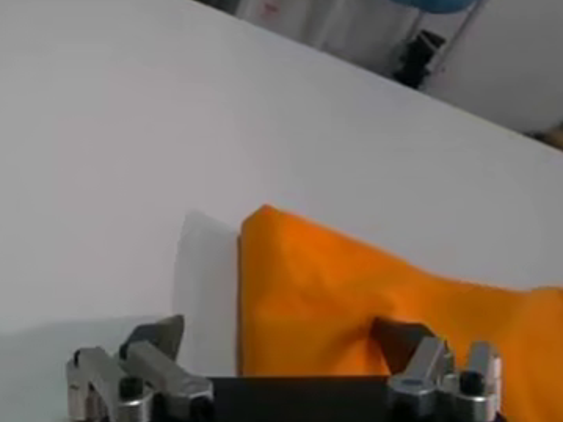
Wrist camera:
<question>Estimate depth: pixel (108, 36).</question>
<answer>It's about 36.4 cm away.</answer>
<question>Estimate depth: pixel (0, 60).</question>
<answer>It's about 29.0 cm away.</answer>
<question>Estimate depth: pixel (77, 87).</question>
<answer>It's about 30.4 cm away.</answer>
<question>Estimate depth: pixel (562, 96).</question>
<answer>It's about 222.5 cm away.</answer>
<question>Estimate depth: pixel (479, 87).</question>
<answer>It's about 220.3 cm away.</answer>
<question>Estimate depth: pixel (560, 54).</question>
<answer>It's about 210.6 cm away.</answer>
